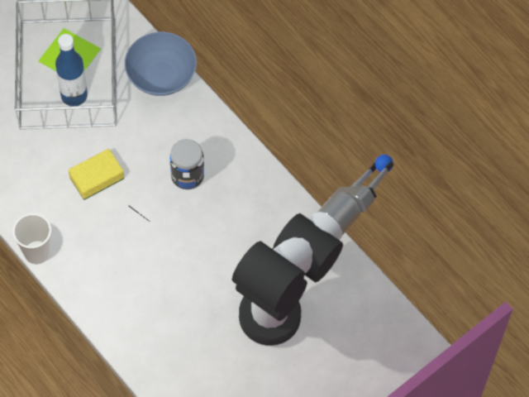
Looking through the camera, the jar at x=187, y=164 is about 3.80 meters away.
The distance from the camera to the sponge at x=96, y=174 is 3.87 meters.
The z-distance from the camera to the bottle at x=70, y=73 is 3.86 meters.
The segment joining the bowl at x=160, y=64 and the bottle at x=70, y=73 has a length of 0.25 meters.
The distance from the camera to the bowl at x=160, y=64 comes out to 4.03 meters.
The point at x=82, y=179 lies at roughly 3.86 meters from the camera.
The depth of the point at x=265, y=275 is 3.51 meters.
